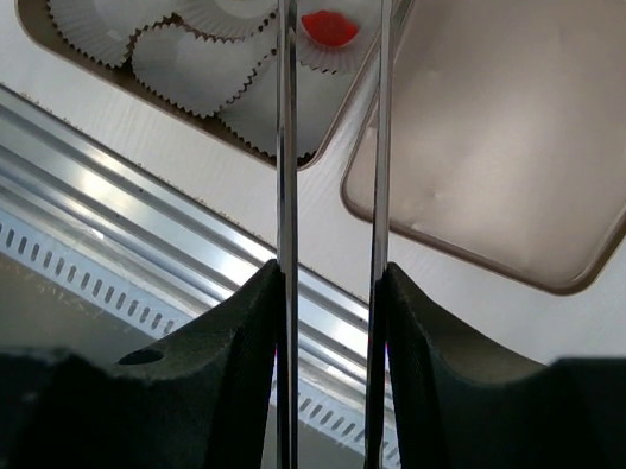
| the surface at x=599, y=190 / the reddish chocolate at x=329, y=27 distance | 200 mm |
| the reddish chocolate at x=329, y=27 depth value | 269 mm |
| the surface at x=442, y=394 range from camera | 63 mm |
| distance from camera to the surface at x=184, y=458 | 63 mm |
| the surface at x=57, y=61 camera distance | 318 mm |
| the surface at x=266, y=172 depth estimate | 325 mm |
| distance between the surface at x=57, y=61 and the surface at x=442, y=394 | 348 mm |
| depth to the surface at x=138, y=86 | 279 mm |
